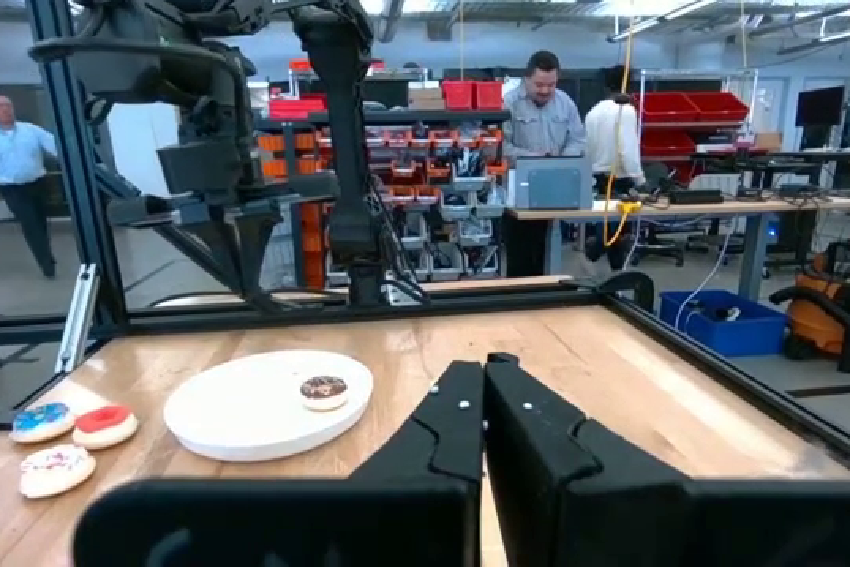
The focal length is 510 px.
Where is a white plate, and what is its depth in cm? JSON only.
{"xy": [240, 419], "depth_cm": 47.4}
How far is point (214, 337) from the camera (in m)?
0.711
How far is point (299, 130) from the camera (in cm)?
261.0
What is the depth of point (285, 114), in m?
2.604
